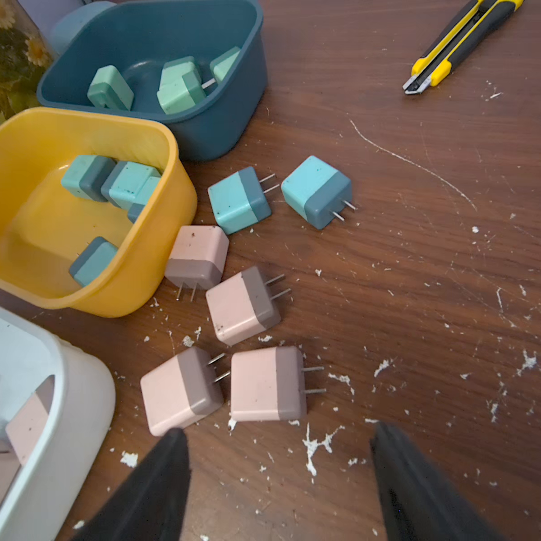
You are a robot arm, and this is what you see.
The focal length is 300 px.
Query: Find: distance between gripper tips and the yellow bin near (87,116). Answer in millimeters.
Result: Approx. 332 millimeters.
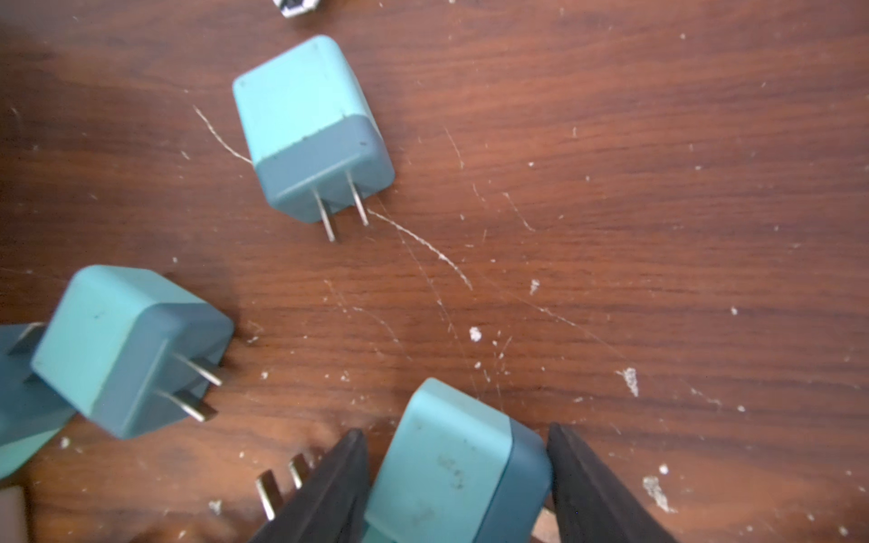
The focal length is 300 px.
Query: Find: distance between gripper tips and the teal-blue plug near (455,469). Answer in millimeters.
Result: Approx. 15 millimeters.
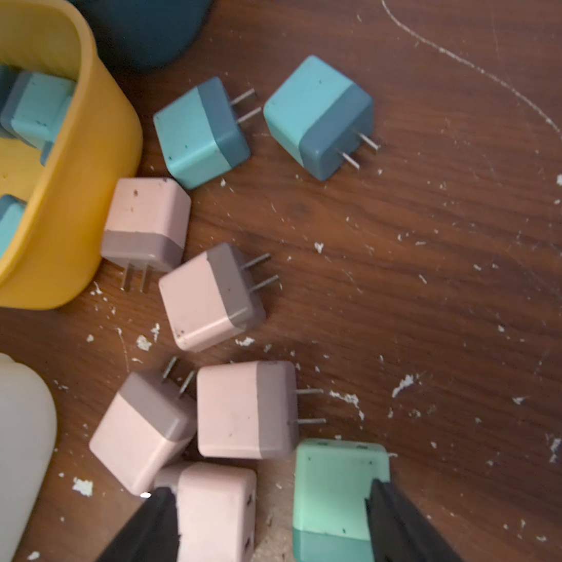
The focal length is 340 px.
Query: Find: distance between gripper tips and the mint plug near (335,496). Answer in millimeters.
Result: Approx. 70 millimeters.
